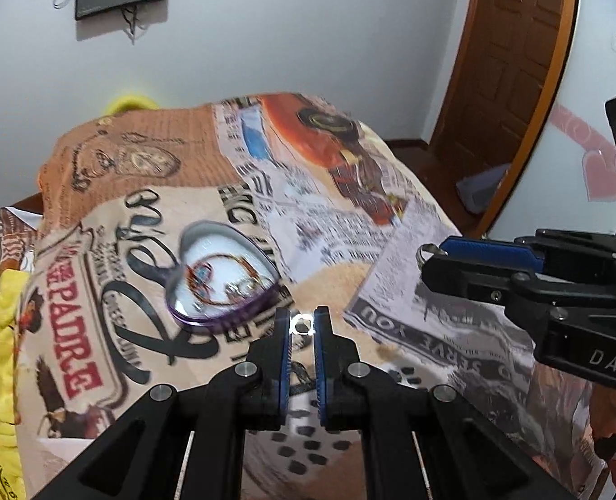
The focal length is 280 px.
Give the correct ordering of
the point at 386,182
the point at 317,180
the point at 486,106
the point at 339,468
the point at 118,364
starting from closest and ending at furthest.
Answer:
the point at 339,468 → the point at 118,364 → the point at 317,180 → the point at 386,182 → the point at 486,106

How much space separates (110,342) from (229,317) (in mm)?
113

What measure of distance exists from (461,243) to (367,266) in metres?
0.16

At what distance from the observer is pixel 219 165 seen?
459 millimetres

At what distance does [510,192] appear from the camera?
0.99m

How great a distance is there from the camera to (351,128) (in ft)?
2.08

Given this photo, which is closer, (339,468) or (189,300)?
(339,468)

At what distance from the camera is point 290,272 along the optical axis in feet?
0.92

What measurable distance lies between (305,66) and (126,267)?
1409mm

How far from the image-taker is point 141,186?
0.34 meters

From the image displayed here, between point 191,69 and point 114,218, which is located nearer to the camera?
point 114,218

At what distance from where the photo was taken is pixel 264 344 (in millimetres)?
95

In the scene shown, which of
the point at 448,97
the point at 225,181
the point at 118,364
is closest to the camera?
the point at 118,364

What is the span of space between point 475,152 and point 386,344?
6.485 feet

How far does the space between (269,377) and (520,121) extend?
1971mm

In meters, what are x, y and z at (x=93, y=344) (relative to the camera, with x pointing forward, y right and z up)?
(0.174, -0.182, -0.082)

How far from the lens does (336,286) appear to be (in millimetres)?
246

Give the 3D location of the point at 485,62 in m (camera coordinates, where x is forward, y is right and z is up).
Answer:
(1.265, 1.218, 1.269)

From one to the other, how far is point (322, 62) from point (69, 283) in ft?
4.98

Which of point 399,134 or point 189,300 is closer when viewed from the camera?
point 189,300

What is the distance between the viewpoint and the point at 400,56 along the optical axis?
140.3 centimetres

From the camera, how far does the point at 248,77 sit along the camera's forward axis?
1.14m

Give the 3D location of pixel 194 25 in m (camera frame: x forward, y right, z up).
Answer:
(0.823, -0.485, 0.969)
